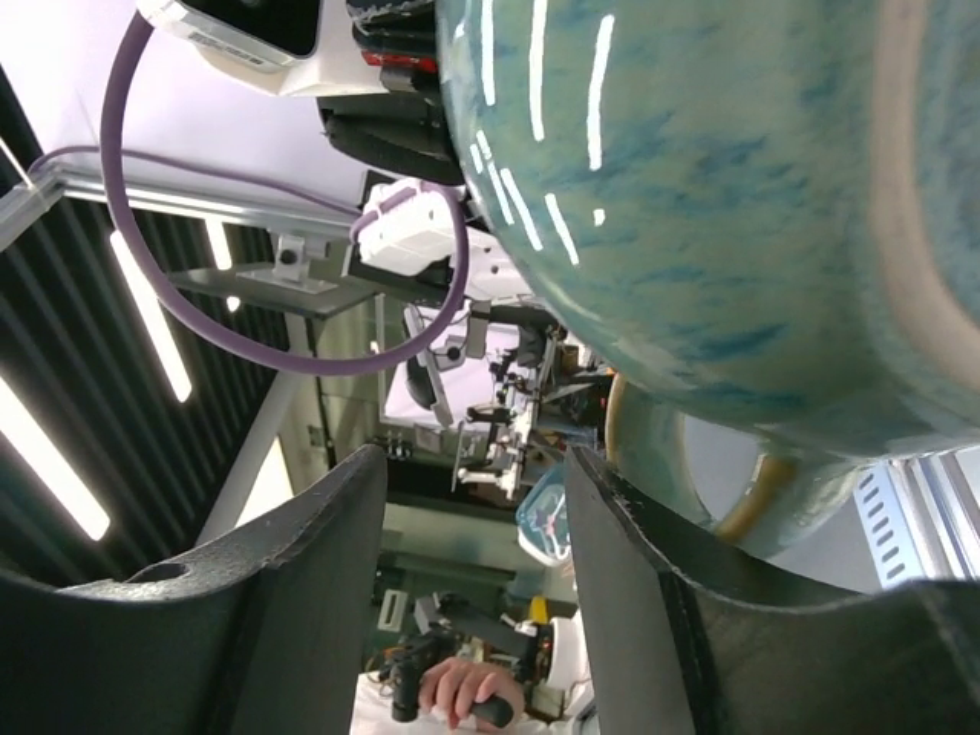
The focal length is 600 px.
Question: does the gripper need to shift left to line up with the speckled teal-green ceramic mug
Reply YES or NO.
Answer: NO

